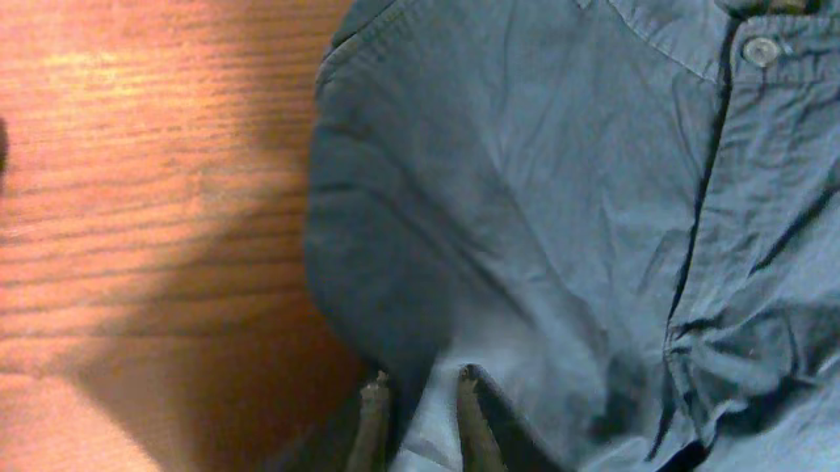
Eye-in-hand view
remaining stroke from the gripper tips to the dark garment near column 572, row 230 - 5.4 in
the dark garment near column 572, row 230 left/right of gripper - right
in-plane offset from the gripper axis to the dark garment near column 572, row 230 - right by 3.2 in; down by 1.0 in
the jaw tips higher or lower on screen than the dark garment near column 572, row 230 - lower
